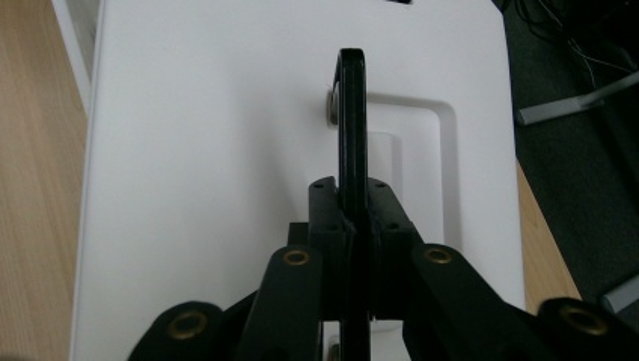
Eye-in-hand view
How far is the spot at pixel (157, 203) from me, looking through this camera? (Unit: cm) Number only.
13.5
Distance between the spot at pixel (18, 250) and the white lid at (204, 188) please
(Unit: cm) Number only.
24.5
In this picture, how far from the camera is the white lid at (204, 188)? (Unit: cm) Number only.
14.3
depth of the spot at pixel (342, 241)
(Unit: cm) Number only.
7.6
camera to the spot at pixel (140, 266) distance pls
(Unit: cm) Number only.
12.7
